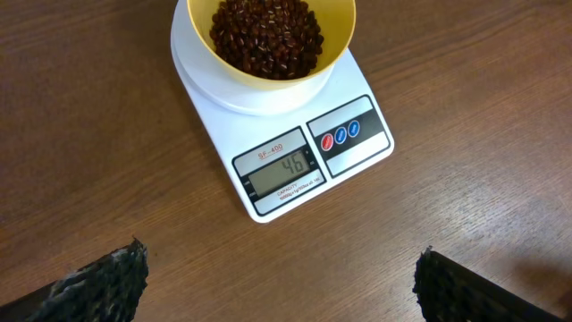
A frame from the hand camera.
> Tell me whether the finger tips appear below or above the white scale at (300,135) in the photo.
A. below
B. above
A
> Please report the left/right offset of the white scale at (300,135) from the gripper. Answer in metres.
right: 0.013 metres
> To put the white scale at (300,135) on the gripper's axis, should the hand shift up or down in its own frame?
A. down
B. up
A
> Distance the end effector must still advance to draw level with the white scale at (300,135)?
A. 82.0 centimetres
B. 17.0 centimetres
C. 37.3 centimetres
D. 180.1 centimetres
B
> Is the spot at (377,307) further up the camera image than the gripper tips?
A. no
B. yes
A
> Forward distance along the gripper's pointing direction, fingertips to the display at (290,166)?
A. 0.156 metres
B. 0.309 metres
A
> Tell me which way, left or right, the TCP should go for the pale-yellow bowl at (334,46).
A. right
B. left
A
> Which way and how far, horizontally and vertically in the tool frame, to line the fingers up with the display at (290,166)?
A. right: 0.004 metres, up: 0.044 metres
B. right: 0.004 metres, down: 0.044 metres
B
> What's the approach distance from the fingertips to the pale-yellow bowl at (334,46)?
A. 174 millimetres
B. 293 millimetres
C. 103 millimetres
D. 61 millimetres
A
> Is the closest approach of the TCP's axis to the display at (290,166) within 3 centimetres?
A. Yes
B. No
B
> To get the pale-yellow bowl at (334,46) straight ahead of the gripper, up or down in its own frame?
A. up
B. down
A
